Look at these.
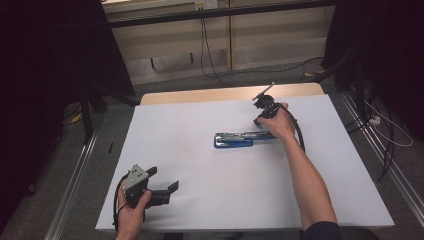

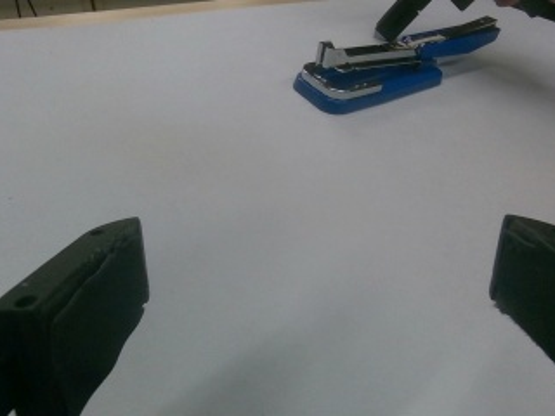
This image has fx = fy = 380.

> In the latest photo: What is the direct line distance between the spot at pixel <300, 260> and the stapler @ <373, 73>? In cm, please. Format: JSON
{"result_cm": 18.6}
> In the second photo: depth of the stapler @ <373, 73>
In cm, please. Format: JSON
{"result_cm": 29.5}
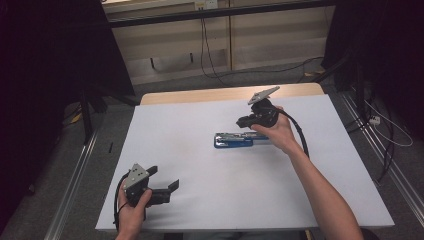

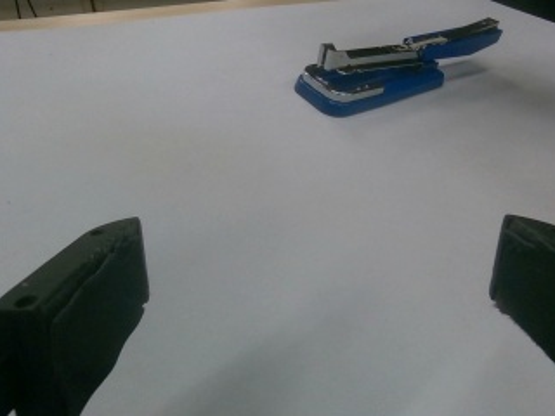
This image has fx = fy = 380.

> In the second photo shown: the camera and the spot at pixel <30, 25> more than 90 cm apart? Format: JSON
{"result": false}
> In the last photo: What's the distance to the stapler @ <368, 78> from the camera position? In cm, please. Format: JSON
{"result_cm": 28.9}
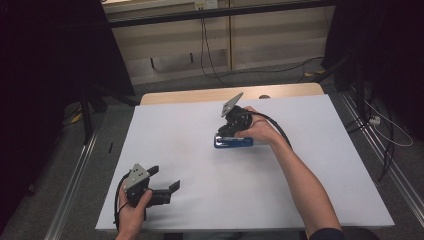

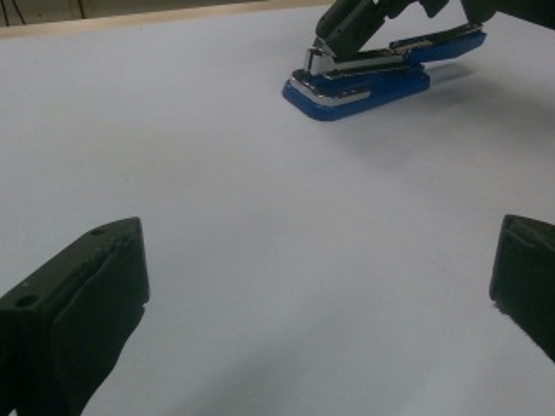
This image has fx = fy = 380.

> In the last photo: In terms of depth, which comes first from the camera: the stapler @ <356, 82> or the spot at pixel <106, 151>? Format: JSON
{"result": "spot at pixel <106, 151>"}
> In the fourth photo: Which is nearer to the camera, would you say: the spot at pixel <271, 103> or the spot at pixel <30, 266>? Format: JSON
{"result": "spot at pixel <30, 266>"}
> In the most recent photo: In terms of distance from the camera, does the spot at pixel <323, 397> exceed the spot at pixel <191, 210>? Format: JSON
{"result": false}
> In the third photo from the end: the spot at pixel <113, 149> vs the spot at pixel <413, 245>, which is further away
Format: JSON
{"result": "spot at pixel <113, 149>"}
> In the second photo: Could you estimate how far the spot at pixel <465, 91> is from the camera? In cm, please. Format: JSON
{"result_cm": 33.0}
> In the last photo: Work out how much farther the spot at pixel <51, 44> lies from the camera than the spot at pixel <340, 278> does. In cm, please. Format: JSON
{"result_cm": 15.1}
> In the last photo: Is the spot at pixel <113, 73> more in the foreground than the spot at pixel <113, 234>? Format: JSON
{"result": false}
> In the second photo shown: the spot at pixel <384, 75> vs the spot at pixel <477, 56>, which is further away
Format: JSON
{"result": "spot at pixel <477, 56>"}
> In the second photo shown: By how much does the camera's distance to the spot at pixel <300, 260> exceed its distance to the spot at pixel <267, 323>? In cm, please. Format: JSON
{"result_cm": 2.5}
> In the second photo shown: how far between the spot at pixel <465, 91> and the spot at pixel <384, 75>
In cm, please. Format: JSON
{"result_cm": 8.5}
